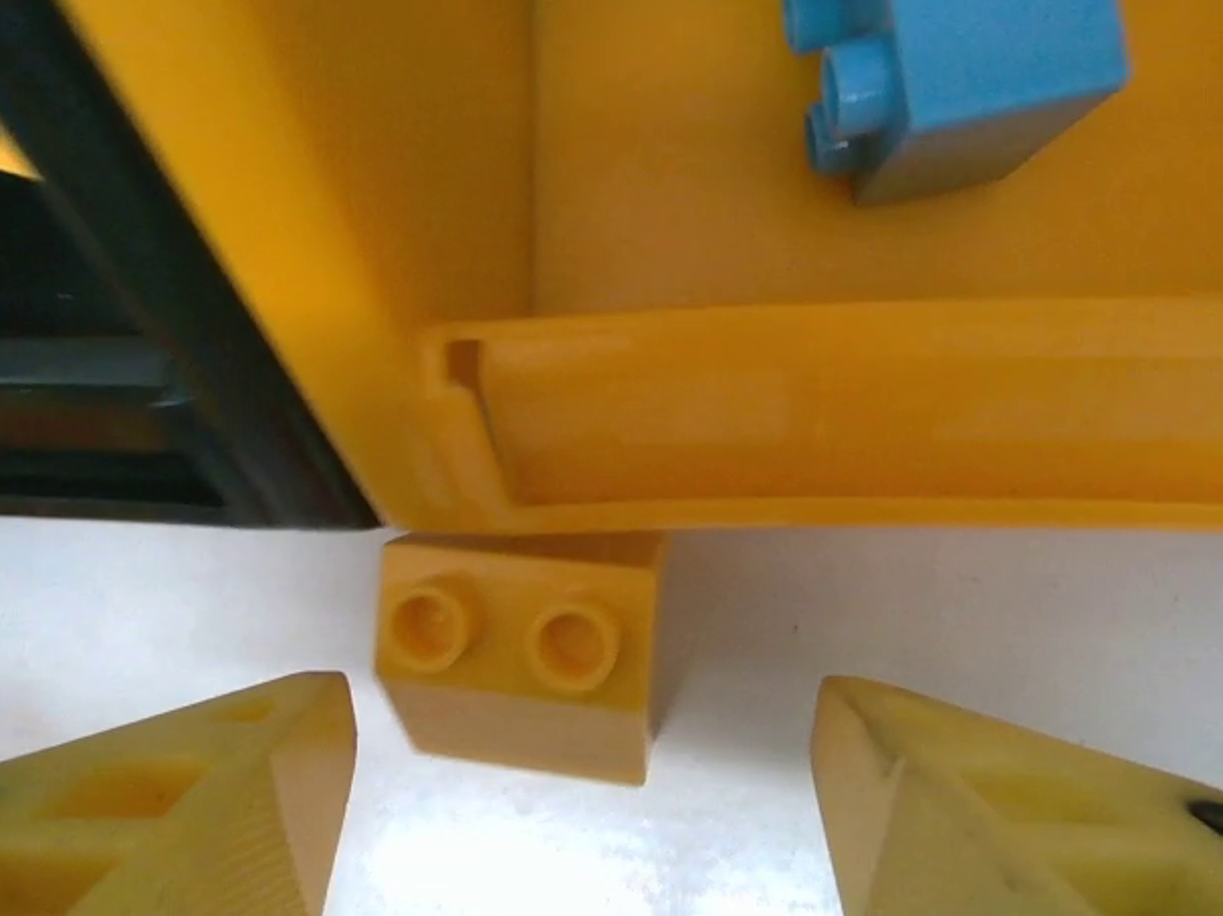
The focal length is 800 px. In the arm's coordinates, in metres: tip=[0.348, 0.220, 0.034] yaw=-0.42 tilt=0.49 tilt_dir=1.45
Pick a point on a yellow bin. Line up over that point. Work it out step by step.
Yellow bin: pixel (780, 410)
Going straight down, the gripper lands at: (584, 715)
Offset right in the image: about 0.020 m
Offset up in the image: about 0.035 m
Image right, in the arm's axes = (cos(yaw), sin(yaw)) = (cos(-0.42), sin(-0.42)) = (0.913, -0.408)
Image up, in the arm's axes = (-sin(yaw), cos(yaw)) = (0.408, 0.913)
Move = offset right * image right + offset up * image up = 0.020 * (0.913, -0.408) + 0.035 * (0.408, 0.913) = (0.033, 0.024) m
Goal = tip + move = (0.348, 0.220) + (0.033, 0.024) = (0.381, 0.244) m
Length of the move = sqrt(0.033^2 + 0.024^2) = 0.041 m
Lined up to begin with (within 0.02 m)? 0.041 >= 0.02, so no
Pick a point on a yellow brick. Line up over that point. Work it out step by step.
Yellow brick: pixel (527, 654)
Going straight down, the gripper lands at: (584, 715)
Offset right in the image: about -0.005 m
Offset up in the image: about 0.010 m
Image right, in the arm's axes = (cos(yaw), sin(yaw)) = (cos(-0.42), sin(-0.42)) = (0.913, -0.408)
Image up, in the arm's axes = (-sin(yaw), cos(yaw)) = (0.408, 0.913)
Move = offset right * image right + offset up * image up = -0.005 * (0.913, -0.408) + 0.010 * (0.408, 0.913) = (0.000, 0.011) m
Goal = tip + move = (0.348, 0.220) + (0.000, 0.011) = (0.348, 0.231) m
Length of the move = sqrt(0.000^2 + 0.011^2) = 0.011 m
Lined up to begin with (within 0.02 m)? 0.011 < 0.02, so yes
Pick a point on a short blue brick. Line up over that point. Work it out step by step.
Short blue brick: pixel (961, 61)
Going straight down, the gripper lands at: (584, 715)
Offset right in the image: about 0.037 m
Offset up in the image: about 0.068 m
Image right, in the arm's axes = (cos(yaw), sin(yaw)) = (cos(-0.42), sin(-0.42)) = (0.913, -0.408)
Image up, in the arm's axes = (-sin(yaw), cos(yaw)) = (0.408, 0.913)
Move = offset right * image right + offset up * image up = 0.037 * (0.913, -0.408) + 0.068 * (0.408, 0.913) = (0.062, 0.047) m
Goal = tip + move = (0.348, 0.220) + (0.062, 0.047) = (0.410, 0.267) m
Length of the move = sqrt(0.062^2 + 0.047^2) = 0.078 m
Lined up to begin with (within 0.02 m)? 0.078 >= 0.02, so no
